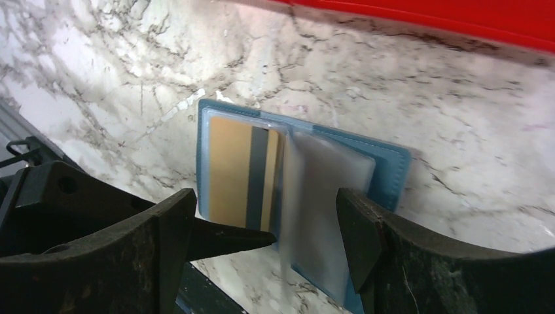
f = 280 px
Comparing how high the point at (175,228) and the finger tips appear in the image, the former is lower.
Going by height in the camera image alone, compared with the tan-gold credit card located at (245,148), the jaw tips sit lower.
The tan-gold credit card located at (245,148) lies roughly 5.3 cm from the fingertips.
